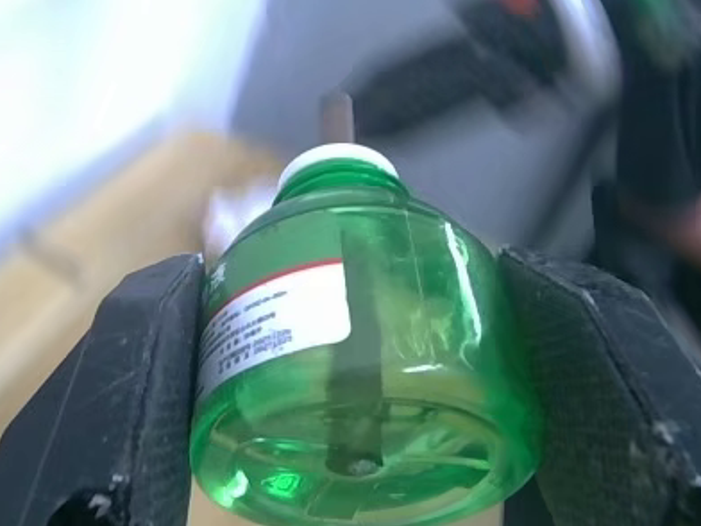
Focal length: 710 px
Need depth of pixel [213, 290] from the camera. I need it in inches. Round it.
Its depth is about 3 in.

Estimate the camera's range to the bottle at [349, 365]. I need it in inches. Round it.
Estimated at 3 in.

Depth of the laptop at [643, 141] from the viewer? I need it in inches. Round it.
I don't see any laptop in this image.

Is pixel [312, 169] set back farther from the camera than pixel [530, 6]?
Nope

